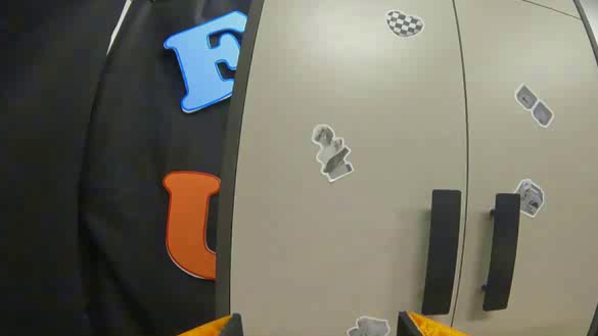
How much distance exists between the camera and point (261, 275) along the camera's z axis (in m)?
0.307

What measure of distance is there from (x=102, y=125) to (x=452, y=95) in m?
0.784

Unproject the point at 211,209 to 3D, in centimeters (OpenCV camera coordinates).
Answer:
(-20.6, 10.9, 73.8)

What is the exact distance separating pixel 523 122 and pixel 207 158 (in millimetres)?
658

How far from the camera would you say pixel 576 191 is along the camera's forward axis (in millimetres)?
288

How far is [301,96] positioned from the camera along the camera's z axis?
32.8 cm

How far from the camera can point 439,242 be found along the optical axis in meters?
0.273

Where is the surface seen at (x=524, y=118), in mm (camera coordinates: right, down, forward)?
(257, -67, 307)

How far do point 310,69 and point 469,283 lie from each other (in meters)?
0.308

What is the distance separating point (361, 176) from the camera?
0.315 metres

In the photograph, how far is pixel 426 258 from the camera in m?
0.300

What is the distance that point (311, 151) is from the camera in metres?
0.321

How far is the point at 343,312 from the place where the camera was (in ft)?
0.982

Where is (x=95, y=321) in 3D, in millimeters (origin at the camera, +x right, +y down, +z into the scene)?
(-534, 431, 630)

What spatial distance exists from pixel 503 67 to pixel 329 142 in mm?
237

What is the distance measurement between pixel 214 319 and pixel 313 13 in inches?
29.00

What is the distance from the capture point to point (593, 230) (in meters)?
0.278

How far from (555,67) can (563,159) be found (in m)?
0.142

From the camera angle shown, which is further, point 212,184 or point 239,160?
point 212,184

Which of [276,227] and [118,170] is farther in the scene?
[118,170]

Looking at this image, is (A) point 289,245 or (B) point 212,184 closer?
(A) point 289,245
